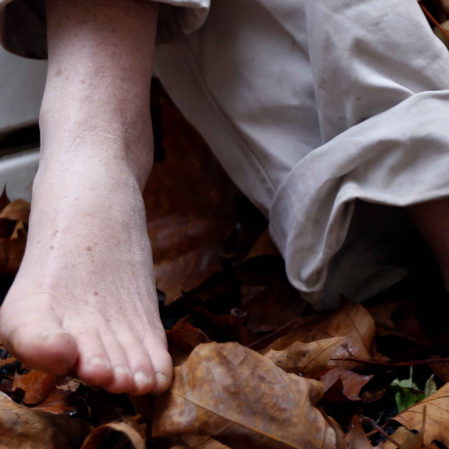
Q: distance from camera to the fallen maple leaf at column 246, row 419, in centimeters? Leave out the unit.
A: 63.4
Q: Distance of the spot at column 387, row 108 from the lens, in centimeters? Leave out the unit.
A: 82.5
Q: Distance of the spot at column 235, row 18 from the lens, in centimeters? Leave out the unit.
A: 88.0
Q: If I'm looking through this camera, how far away is the spot at column 373, row 276, in centimeters? Leave out the unit.
A: 92.6
Q: What depth does the camera see the spot at column 373, row 141 at, in centimeters? Leave out the unit.
A: 80.6
